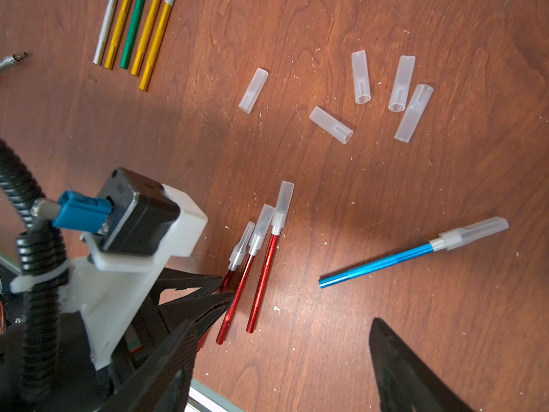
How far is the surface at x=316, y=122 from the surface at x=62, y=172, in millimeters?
Around 347mm
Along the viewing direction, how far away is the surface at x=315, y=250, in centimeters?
Around 21.2cm
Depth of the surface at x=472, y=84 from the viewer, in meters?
Around 0.171m
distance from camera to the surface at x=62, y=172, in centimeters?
Around 32.5cm
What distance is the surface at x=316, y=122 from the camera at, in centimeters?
Around 20.6cm
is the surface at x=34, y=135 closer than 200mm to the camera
Nope
